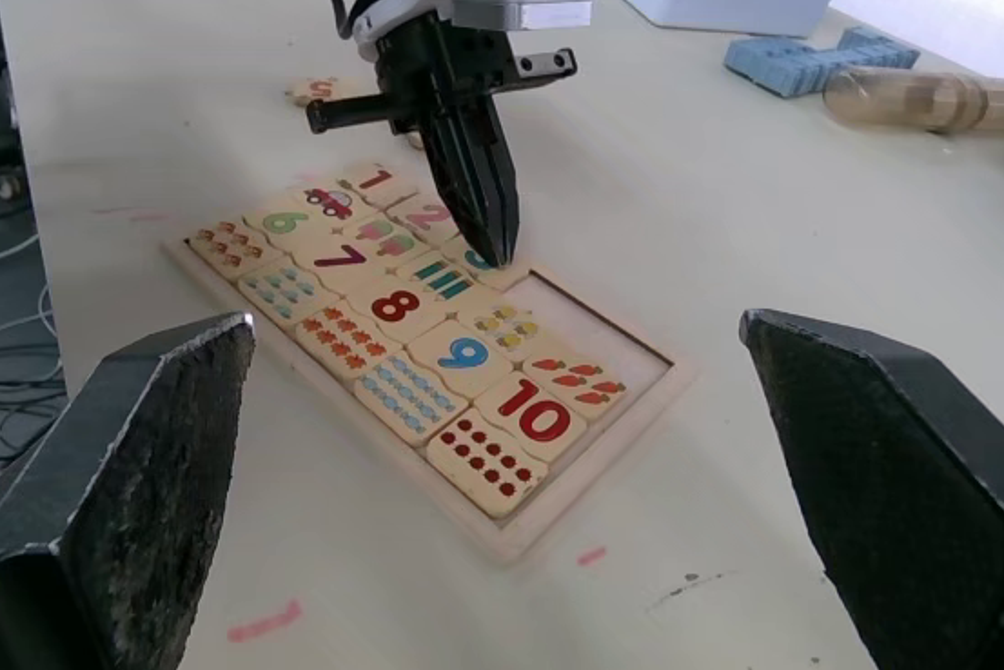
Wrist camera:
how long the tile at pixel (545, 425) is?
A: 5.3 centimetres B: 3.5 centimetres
B
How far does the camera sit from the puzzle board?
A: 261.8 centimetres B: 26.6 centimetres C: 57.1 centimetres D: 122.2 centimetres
B
